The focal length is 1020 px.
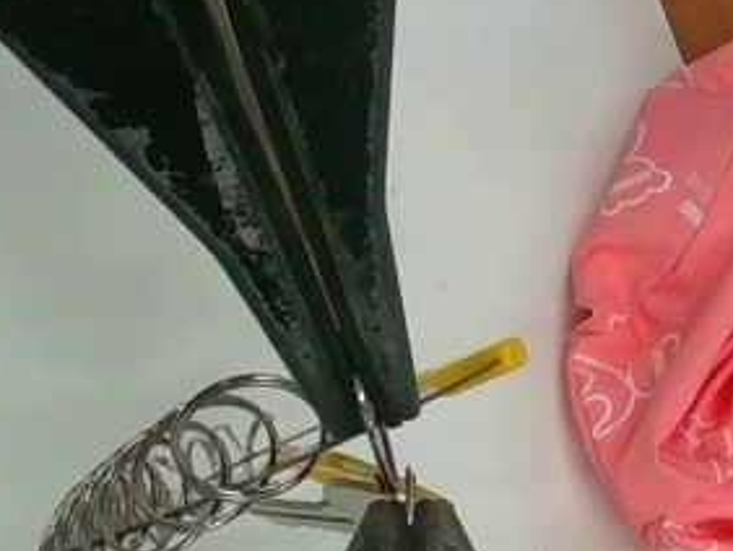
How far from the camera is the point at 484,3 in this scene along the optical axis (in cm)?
45.6

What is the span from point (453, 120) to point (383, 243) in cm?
32.6

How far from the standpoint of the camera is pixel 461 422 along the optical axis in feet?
1.312

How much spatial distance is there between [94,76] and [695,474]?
33.5 cm

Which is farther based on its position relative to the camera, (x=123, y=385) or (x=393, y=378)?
(x=123, y=385)

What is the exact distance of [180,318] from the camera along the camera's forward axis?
0.358 metres

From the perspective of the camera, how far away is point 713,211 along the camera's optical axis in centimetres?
40.9

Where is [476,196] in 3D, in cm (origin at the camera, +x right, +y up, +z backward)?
(4.7, 3.2, -43.1)

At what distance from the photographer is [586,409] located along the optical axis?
1.326 feet

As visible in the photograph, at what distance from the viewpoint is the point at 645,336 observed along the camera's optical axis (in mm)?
421

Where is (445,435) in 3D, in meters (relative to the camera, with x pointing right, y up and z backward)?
(0.031, -0.063, -0.395)

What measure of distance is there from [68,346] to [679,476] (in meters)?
0.225

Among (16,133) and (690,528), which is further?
(690,528)

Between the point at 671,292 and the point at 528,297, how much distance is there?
0.059 metres

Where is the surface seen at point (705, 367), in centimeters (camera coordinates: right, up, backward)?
(13.2, -3.6, -38.7)

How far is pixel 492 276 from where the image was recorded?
424 millimetres

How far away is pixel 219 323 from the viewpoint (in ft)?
1.193

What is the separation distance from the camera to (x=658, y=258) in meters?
0.420

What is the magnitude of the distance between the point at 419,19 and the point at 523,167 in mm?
75

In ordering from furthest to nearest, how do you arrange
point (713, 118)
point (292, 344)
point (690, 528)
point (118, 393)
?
1. point (713, 118)
2. point (690, 528)
3. point (118, 393)
4. point (292, 344)

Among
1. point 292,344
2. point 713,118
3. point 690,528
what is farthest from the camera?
point 713,118
